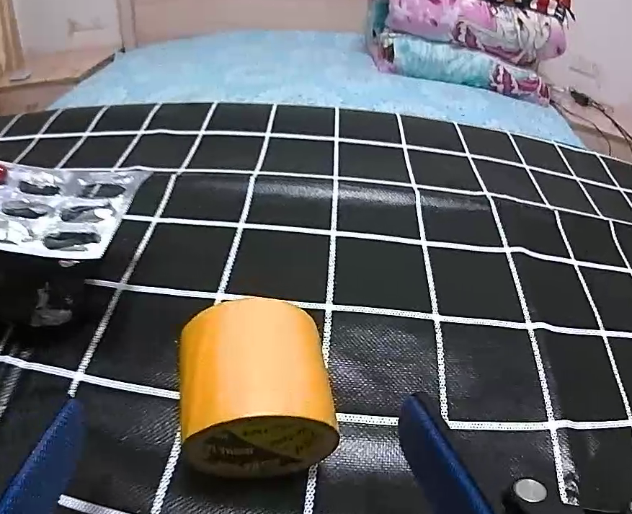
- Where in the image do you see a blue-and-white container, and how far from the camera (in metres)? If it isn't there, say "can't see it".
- can't see it
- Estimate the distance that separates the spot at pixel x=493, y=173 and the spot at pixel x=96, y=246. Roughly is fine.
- 0.25 meters.
